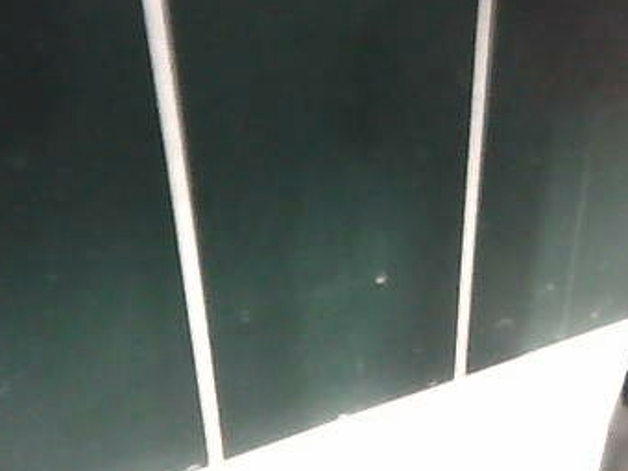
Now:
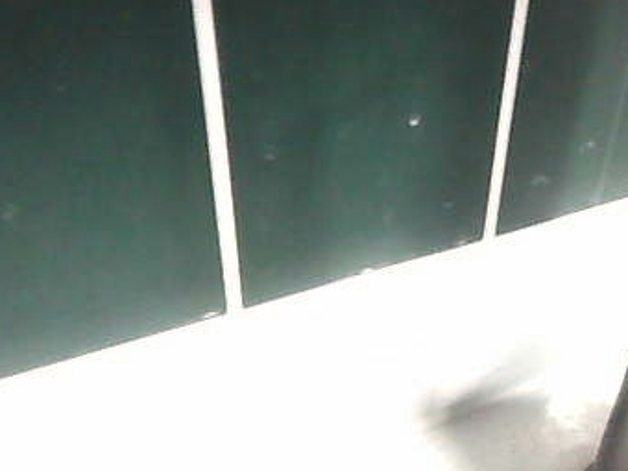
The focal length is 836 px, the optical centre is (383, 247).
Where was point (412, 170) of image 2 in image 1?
[382, 323]
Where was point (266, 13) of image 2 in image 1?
[239, 199]
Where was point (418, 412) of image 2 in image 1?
out of view
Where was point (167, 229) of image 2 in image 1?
[150, 393]
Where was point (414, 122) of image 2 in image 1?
[381, 280]
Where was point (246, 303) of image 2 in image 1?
[227, 455]
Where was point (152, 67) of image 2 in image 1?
[135, 252]
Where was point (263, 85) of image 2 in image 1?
[238, 260]
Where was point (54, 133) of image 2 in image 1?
[45, 317]
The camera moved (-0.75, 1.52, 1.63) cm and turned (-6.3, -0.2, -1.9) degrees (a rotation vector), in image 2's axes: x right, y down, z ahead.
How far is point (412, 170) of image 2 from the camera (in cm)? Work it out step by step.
In image 1: (382, 323)
Lens distortion: small
Corrected for the turn = (382, 323) rotated by (6.3, 0.2, 1.9) degrees = (384, 231)
Shift in y = 231 - 170 = 61 px
Pixels from centre = 231 - 247 = -16 px
Depth = (focal length × move down - pixels from centre × move ahead) / shift = (836 × 1.52 - (-16) × 1.63) / 61 = (1270.72 - (-26.08)) / 61 = 1296.8 / 61 = 21.3 cm
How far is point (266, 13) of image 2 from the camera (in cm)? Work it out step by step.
In image 1: (239, 199)
Lens distortion: small
Corrected for the turn = (239, 199) rotated by (6.3, 0.2, 1.9) degrees = (243, 101)
Shift in y = 101 - 13 = 88 px
Pixels from centre = 101 - 247 = -146 px
Depth = (focal length × move down - pixels from centre × move ahead) / shift = (836 × 1.52 - (-146) × 1.63) / 88 = (1270.72 - (-237.98)) / 88 = 1508.7 / 88 = 17.1 cm
